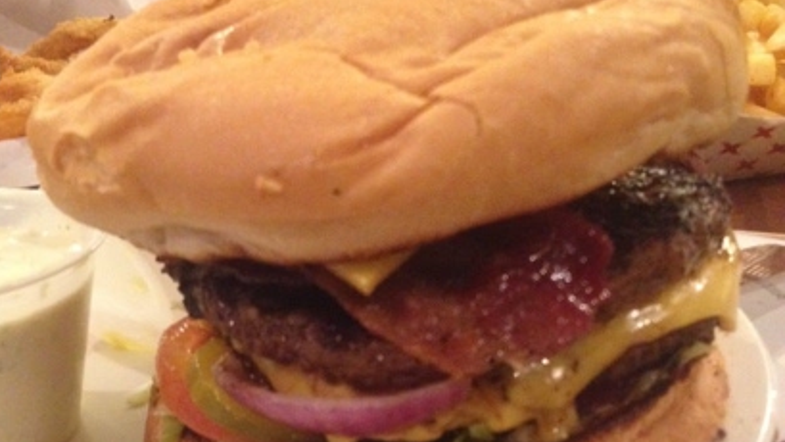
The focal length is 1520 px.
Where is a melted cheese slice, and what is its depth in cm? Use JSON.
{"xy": [561, 369], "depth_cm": 27.3}
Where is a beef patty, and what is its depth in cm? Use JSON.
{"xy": [367, 362], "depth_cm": 26.9}
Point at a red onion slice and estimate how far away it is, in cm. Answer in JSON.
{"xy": [344, 408], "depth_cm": 27.4}
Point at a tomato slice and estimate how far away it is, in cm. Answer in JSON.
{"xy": [210, 398], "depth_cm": 30.0}
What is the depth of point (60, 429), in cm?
34.2
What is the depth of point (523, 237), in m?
0.271
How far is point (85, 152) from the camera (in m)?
0.275
